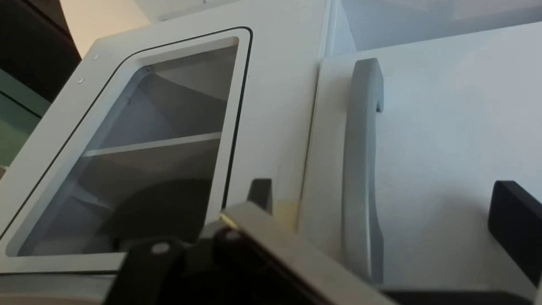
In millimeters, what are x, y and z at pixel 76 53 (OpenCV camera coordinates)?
(-735, -378, 1621)

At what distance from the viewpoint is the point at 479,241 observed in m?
0.17

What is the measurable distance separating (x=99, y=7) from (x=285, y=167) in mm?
367

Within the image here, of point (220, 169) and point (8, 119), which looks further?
point (8, 119)

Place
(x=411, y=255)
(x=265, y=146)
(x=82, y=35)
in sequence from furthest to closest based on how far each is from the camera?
(x=82, y=35) > (x=265, y=146) > (x=411, y=255)

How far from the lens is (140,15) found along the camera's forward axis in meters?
0.48

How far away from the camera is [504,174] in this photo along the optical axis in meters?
0.18

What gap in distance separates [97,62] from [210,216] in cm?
25.0

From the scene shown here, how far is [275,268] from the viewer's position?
0.299 ft

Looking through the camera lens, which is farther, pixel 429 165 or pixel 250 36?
pixel 250 36

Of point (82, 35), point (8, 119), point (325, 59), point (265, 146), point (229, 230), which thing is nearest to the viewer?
point (229, 230)

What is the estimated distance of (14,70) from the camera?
175.4 centimetres

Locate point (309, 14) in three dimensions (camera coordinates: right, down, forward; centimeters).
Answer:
(2.9, -10.5, 30.9)

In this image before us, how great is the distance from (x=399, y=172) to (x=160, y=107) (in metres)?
0.24

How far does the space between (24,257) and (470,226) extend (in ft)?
0.84

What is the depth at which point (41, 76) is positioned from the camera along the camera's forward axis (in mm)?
1755

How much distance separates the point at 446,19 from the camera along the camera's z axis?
0.33 meters

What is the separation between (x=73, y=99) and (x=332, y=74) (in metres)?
0.24

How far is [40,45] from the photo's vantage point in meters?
1.61

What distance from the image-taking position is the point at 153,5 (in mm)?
465

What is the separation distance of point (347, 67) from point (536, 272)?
0.16m

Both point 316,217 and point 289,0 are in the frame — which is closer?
point 316,217

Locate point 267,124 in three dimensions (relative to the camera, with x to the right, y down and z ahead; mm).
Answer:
(-2, -18, 255)
